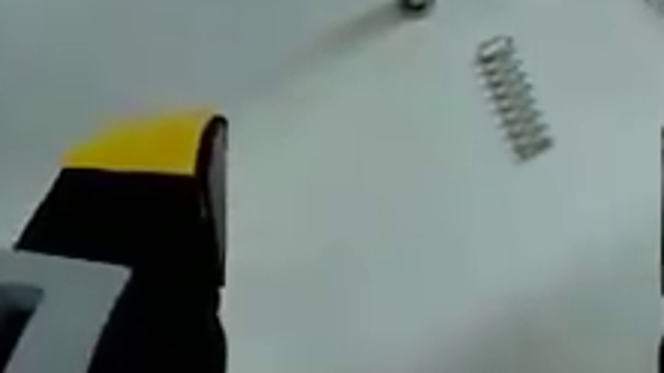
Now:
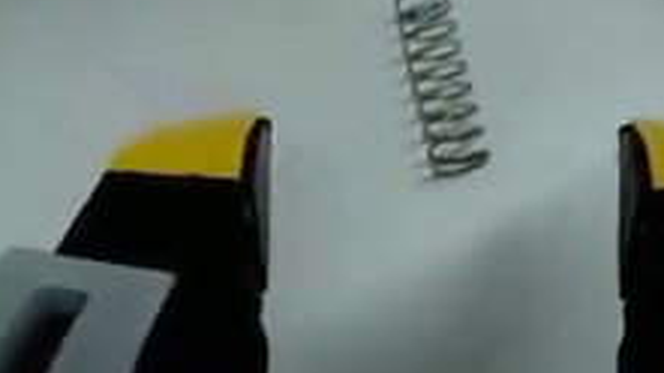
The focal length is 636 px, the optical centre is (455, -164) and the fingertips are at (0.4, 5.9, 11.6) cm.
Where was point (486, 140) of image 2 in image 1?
[550, 134]
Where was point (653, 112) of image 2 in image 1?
out of view
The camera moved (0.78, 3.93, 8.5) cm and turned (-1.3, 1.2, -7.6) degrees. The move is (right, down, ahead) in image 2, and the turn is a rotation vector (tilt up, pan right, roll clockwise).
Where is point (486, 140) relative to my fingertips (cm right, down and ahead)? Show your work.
Same point in image 1: (550, 134)
Lens distortion: too large to triangulate
Estimated depth ≈ 15.4 cm
Right of the camera ≈ 0.8 cm
Down from the camera ≈ 8.0 cm
Offset = (right, down, depth) - fingertips = (0.8, 8.0, 15.4) - (0.4, 5.9, 11.6) = (0.4, 2.1, 3.8) cm
Would the fingertips close on that exact spot? no
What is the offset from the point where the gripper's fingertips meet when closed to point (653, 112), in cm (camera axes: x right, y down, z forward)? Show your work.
Same point in image 1: out of view, so can't triangulate
Estimated depth ≈ 16.8 cm
Right of the camera ≈ 5.8 cm
Down from the camera ≈ 8.1 cm
Offset = (right, down, depth) - fingertips = (5.8, 8.1, 16.8) - (0.4, 5.9, 11.6) = (5.4, 2.2, 5.2) cm
Would the fingertips close on that exact spot? no
